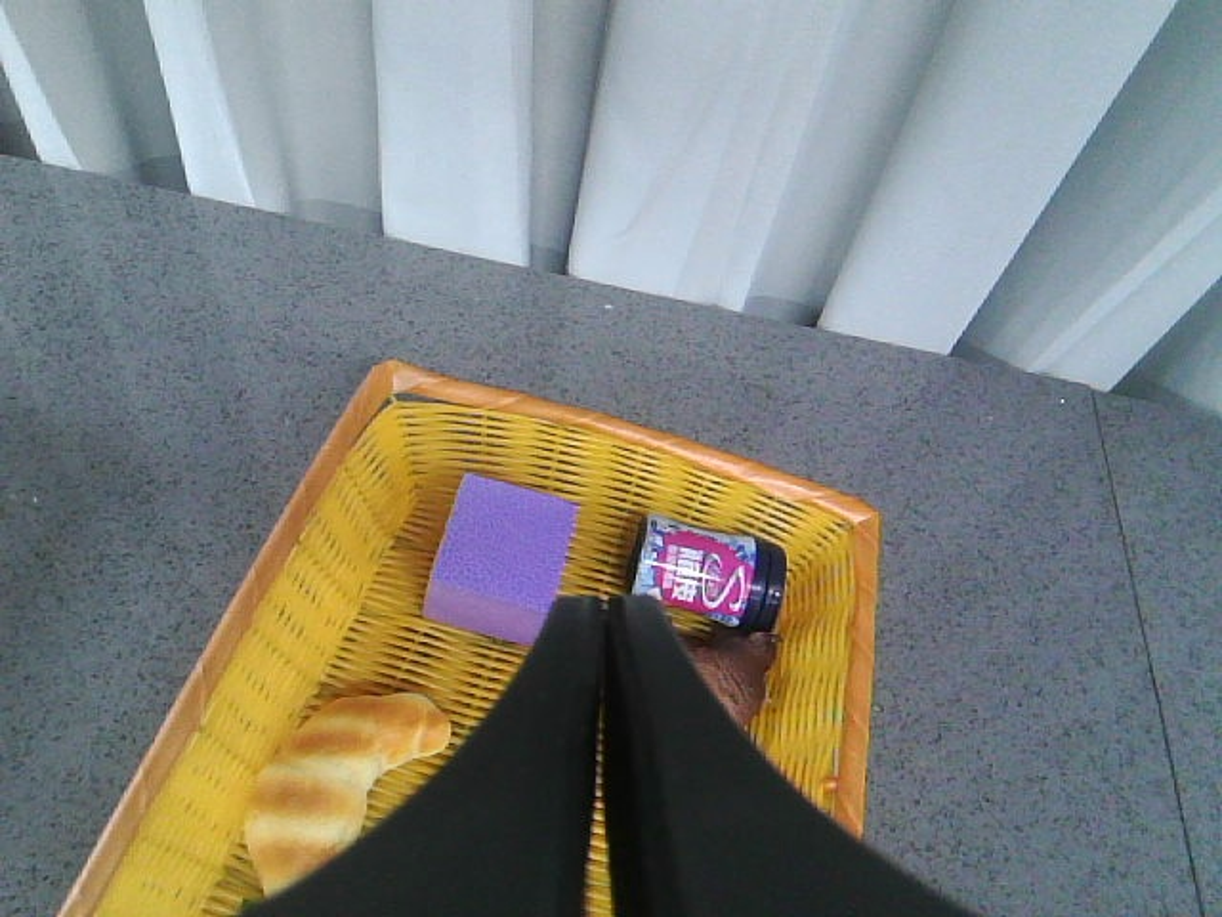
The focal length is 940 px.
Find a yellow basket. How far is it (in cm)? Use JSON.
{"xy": [319, 625], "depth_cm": 45.5}
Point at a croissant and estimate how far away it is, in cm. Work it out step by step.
Pixel: (308, 807)
Edges: (288, 738), (363, 812)
Size in the image = sqrt((363 - 288)**2 + (812 - 738)**2) = 105 px
Real size ~ 4.6 cm
Depth = focal length * real size / size in the image = 940 * 4.6 / 105 = 41.2 cm
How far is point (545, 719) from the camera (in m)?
0.081
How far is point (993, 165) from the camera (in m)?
0.530
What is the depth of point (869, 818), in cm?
47.8
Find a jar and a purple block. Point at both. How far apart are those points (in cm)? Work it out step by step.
Jar: pixel (718, 574), depth ~ 48.6 cm
Purple block: pixel (503, 553), depth ~ 45.2 cm
Gap in the image plane ~ 10.9 cm
Depth gap = 48.6 - 45.2 = 3.4 cm
Straight-line distance = sqrt(gap in the image plane**2 + depth gap**2) = sqrt(10.9**2 + 3.4**2) = 11.4 cm
